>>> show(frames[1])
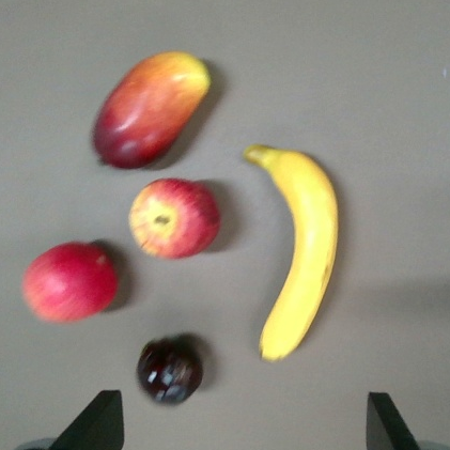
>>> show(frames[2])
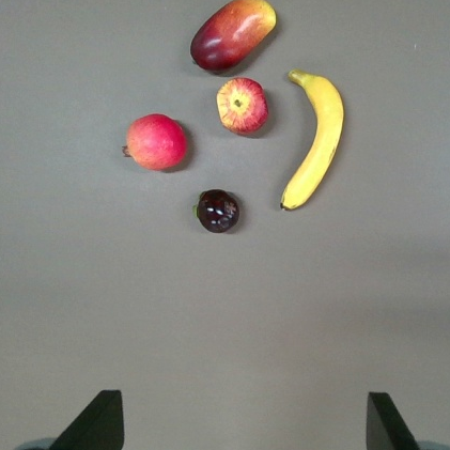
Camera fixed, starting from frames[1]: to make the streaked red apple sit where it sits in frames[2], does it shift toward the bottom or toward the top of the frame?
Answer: toward the top
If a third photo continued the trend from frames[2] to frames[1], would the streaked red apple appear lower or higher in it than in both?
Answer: lower
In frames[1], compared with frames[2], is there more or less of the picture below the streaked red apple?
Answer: less
